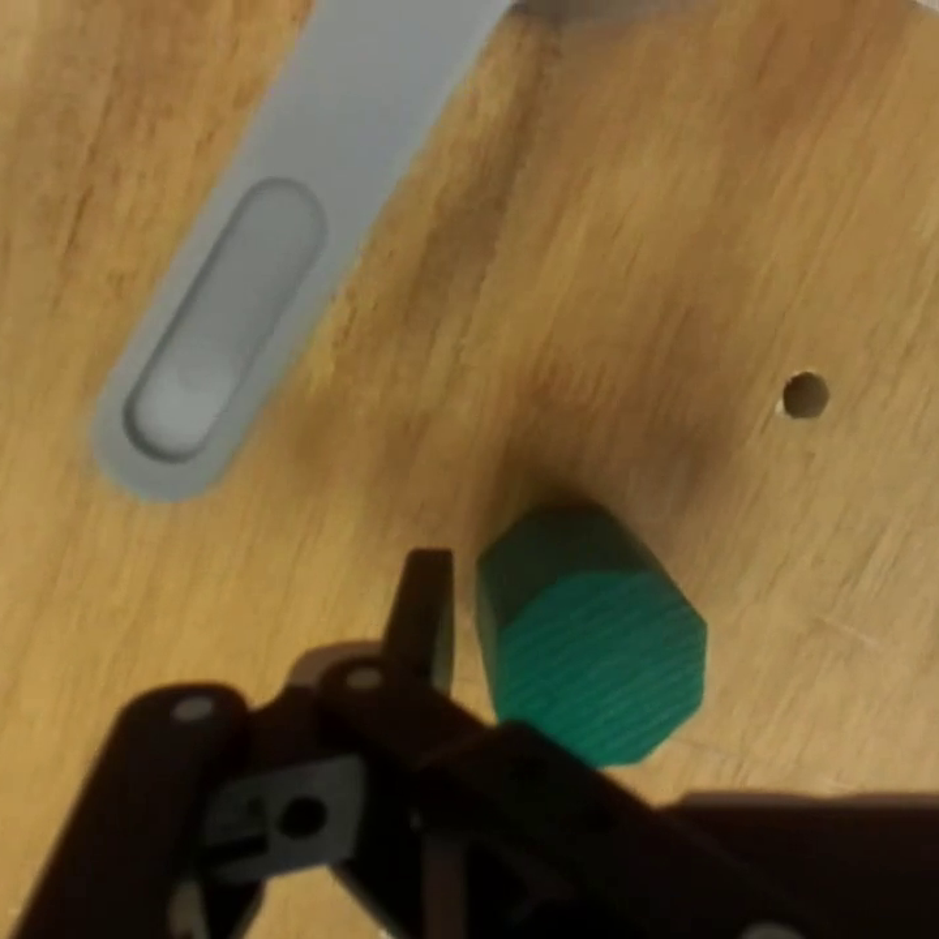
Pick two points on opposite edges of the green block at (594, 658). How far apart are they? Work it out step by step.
Actual size ~ 5.0 cm
Edges: (492, 544), (667, 739)
Size in pixels = sqrt((667 - 492)**2 + (739 - 544)**2) = 262 px
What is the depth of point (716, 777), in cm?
21.6
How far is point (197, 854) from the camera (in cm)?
8.9
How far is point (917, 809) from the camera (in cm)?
9.6
